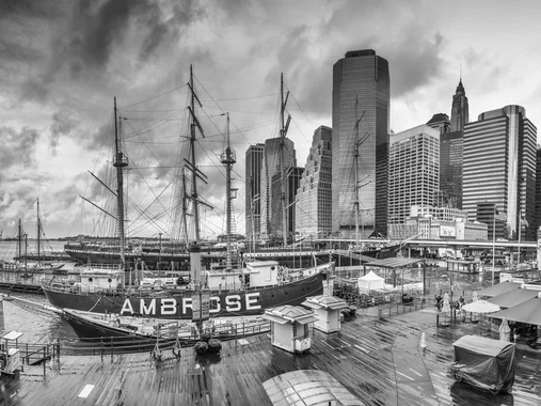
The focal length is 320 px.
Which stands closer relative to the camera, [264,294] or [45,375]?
[45,375]

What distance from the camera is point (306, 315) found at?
16.0 m

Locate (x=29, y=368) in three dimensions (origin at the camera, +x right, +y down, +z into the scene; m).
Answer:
(-11.13, 7.63, 14.83)

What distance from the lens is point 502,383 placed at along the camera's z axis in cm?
1204

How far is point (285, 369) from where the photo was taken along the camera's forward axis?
14.3 meters

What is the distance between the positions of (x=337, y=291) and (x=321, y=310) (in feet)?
65.3

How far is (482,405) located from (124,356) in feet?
51.8

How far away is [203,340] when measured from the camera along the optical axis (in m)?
16.8

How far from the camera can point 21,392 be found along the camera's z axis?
41.4 feet

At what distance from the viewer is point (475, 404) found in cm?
1152

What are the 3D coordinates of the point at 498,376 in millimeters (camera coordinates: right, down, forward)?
(8625, 6568, 12109)

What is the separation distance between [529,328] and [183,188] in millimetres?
51727

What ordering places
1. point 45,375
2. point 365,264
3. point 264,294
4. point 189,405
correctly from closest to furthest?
point 189,405
point 45,375
point 264,294
point 365,264

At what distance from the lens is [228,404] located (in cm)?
1158

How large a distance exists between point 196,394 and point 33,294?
5886 cm

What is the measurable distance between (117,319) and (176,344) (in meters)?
10.2

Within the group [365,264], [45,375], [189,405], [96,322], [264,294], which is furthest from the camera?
[365,264]

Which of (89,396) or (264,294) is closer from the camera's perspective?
(89,396)

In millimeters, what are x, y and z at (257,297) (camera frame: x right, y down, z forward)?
(-1166, 8626, 29176)

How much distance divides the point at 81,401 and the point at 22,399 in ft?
7.84

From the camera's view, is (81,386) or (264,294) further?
(264,294)

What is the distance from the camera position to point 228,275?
30.8 m

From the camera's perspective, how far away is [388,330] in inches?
784
